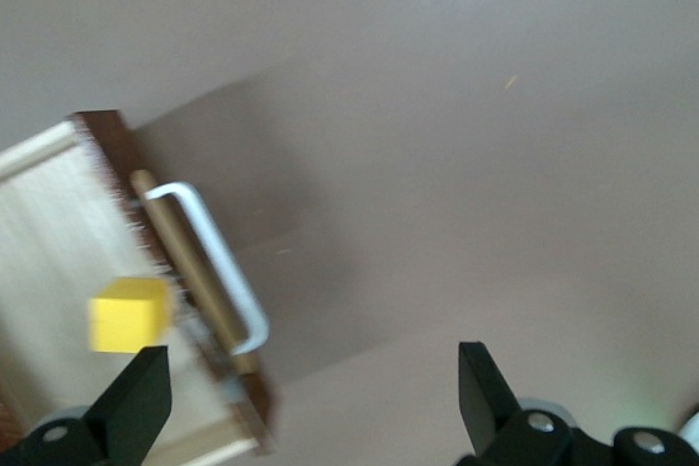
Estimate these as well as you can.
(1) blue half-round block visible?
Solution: No.
(2) is the drawer near (13,249) on the gripper's right side
Solution: No.
(3) In 3D, how far are the fingertips from the block, in m? Leave out the unit.
Solution: 0.318
